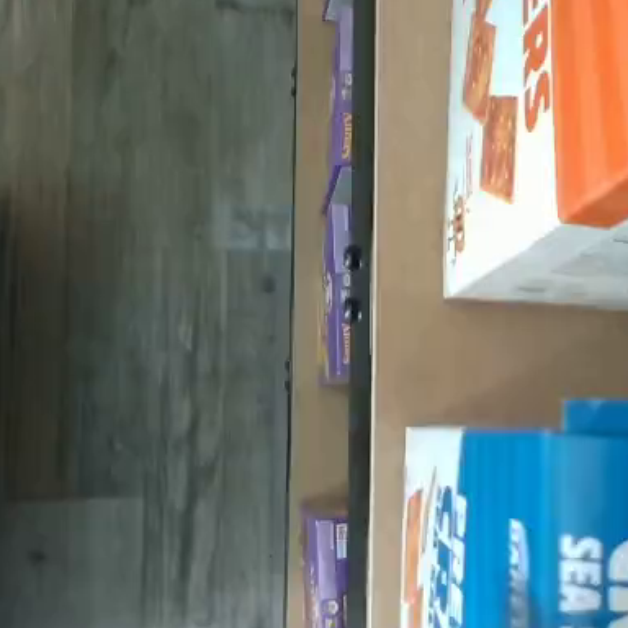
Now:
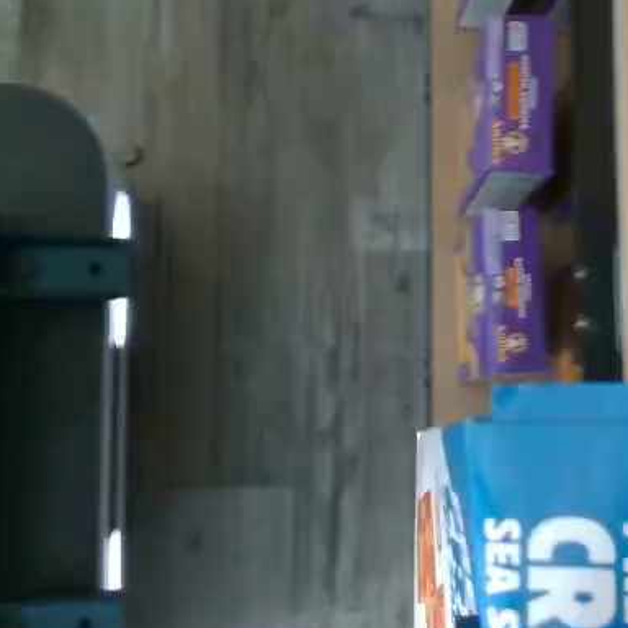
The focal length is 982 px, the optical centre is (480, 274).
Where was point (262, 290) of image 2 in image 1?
[115, 290]
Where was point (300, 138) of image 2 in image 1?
[159, 132]
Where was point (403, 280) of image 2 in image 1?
[267, 281]
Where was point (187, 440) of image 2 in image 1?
[29, 448]
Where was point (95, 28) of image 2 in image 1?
out of view
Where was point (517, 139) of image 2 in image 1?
hidden
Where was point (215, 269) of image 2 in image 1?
[64, 267]
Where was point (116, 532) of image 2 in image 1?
out of view
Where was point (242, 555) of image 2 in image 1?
[87, 568]
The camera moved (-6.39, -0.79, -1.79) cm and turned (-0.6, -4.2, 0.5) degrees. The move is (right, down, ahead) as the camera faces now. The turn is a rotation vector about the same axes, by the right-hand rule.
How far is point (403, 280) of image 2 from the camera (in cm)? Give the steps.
In image 1: (267, 281)
Lens distortion: small
With the camera's turn undone = (267, 281) rotated by (0.6, 4.2, -0.5) degrees = (341, 272)
Disparity in x = 341 − 403 = -62 px
Pixels from centre = 341 − 480 = -139 px
Depth = (focal length × move right − pixels from centre × move ahead) / disparity = (982 × (-6.39) − (-139) × (-1.79)) / (-62) = (-6274.98 − 248.81) / (-62) = -6523.79 / (-62) = 105.2 cm
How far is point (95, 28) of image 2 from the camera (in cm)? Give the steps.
In image 1: out of view, so can't triangulate
Estimated depth ≈ 105.8 cm
